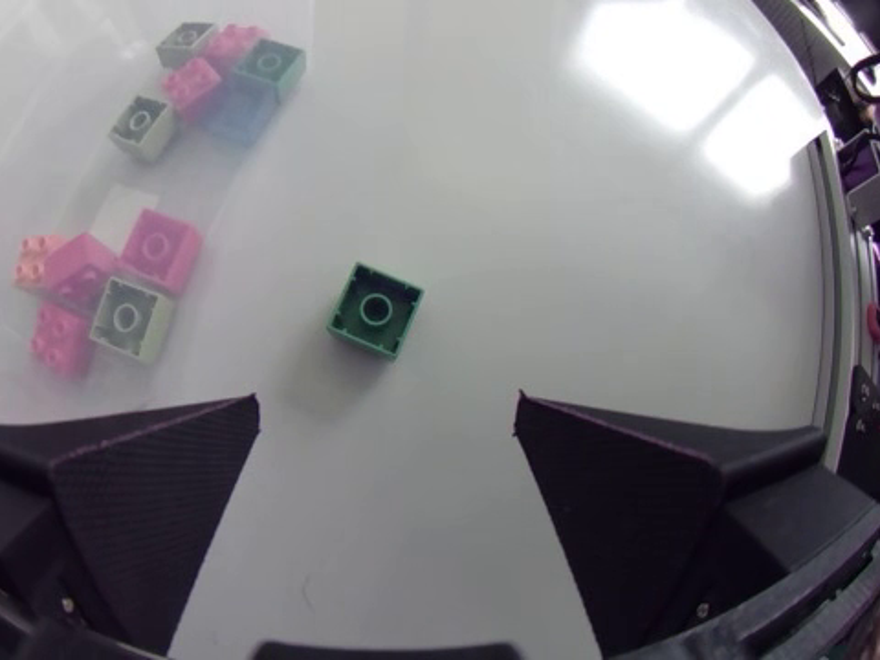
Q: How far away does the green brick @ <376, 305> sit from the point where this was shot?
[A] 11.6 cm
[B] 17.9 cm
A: [B]
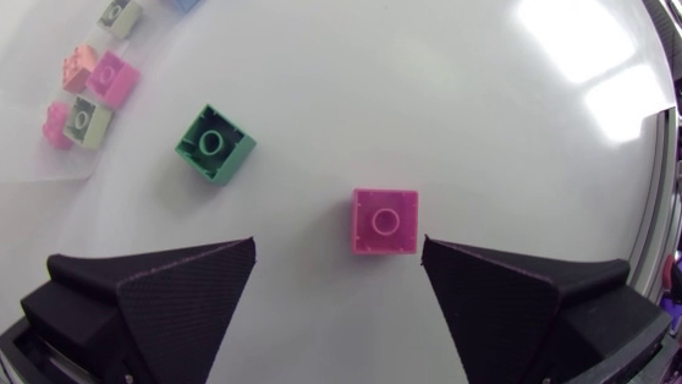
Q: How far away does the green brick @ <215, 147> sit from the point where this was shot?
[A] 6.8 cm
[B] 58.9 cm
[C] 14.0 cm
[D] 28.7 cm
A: [C]
